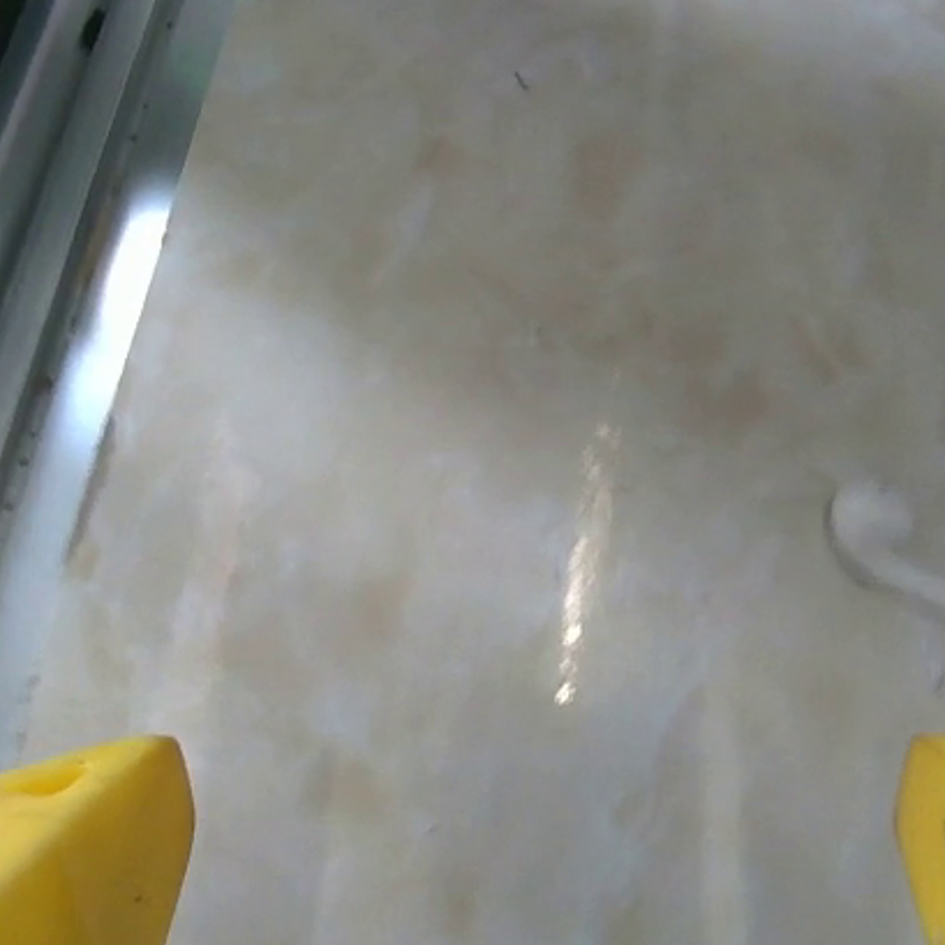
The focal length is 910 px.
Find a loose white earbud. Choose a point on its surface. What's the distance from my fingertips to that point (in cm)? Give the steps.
Where the fingertips would meet: pixel (547, 785), depth: about 9.3 cm
Loose white earbud: pixel (888, 548), depth: about 18.3 cm
Ahead = object depth - fingertip depth = 18.3 - 9.3 = 9.0 cm
Right of the fingertips: about 6.9 cm
Down from the fingertips: about -1.4 cm
Straight-line distance = sqrt(ahead^2 + right^2 + down^2) = sqrt(9.0^2 + 6.9^2 + (-1.4)^2) = 11.4 cm
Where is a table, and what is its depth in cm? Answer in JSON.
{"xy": [495, 225], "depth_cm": 20.9}
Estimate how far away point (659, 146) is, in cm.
21.5
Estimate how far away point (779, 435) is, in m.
0.191
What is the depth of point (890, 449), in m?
0.190
